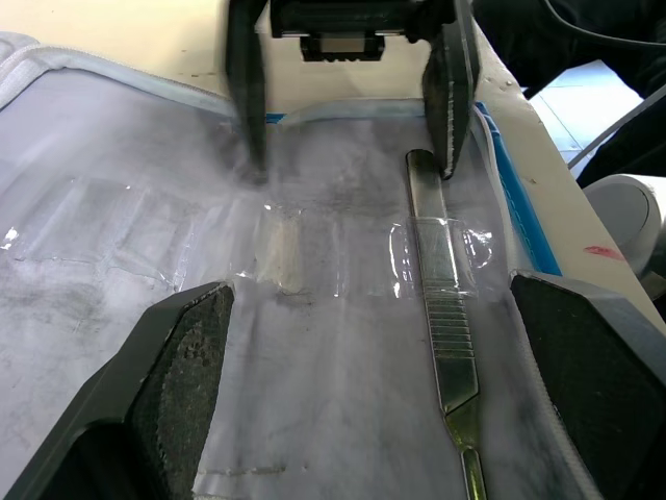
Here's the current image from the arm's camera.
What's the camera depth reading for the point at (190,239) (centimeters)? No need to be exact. 12
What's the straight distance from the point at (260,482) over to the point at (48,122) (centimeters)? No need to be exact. 14
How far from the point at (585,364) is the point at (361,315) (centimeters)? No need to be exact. 5
